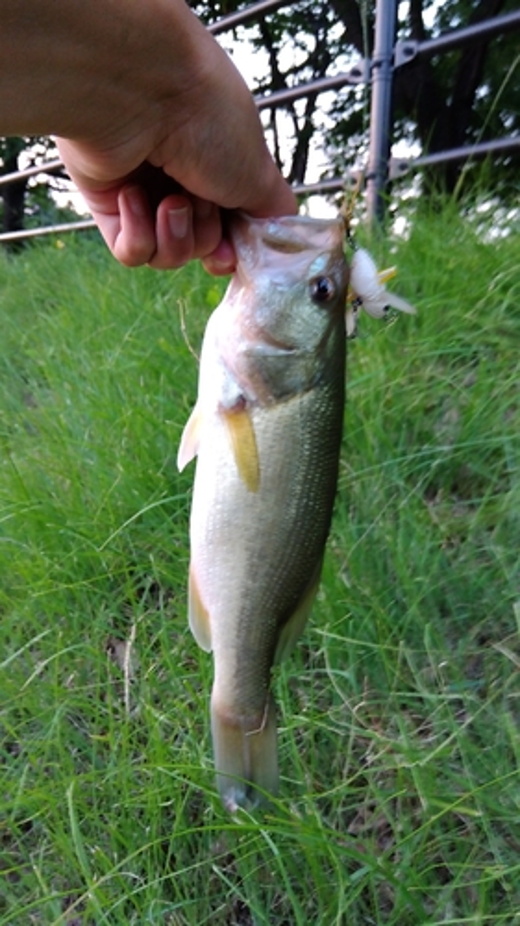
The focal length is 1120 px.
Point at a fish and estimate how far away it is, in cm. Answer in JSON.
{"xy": [261, 475], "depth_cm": 55.5}
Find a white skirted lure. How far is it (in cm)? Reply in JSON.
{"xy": [371, 291], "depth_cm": 56.1}
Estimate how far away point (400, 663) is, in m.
0.647
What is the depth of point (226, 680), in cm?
56.5
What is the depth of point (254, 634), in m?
0.565
